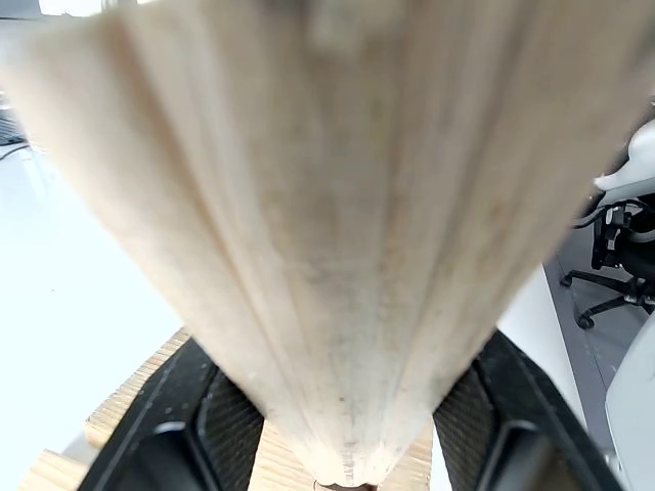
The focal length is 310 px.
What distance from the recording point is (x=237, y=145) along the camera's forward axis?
3.4 cm

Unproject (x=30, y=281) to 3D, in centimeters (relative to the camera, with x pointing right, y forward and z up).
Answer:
(-34.7, 34.7, -1.8)

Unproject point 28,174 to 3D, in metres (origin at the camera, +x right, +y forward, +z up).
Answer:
(-0.574, 0.569, 0.169)

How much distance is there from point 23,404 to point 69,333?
0.074 meters

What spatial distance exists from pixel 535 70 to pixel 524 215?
17 millimetres

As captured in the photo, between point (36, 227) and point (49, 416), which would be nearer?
point (49, 416)

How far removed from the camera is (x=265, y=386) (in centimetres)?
6.4

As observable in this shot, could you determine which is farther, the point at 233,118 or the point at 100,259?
the point at 100,259

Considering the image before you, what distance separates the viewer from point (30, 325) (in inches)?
11.81

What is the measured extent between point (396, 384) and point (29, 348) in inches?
14.52

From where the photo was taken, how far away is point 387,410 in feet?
0.221

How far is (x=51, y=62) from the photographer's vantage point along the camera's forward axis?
3.0cm

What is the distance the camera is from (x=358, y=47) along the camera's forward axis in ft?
0.097

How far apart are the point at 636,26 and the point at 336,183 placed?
3.4 cm

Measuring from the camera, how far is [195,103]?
0.032m

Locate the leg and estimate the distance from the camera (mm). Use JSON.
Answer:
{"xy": [328, 205], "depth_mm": 37}

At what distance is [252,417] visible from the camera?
70 millimetres

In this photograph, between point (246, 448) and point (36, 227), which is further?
point (36, 227)
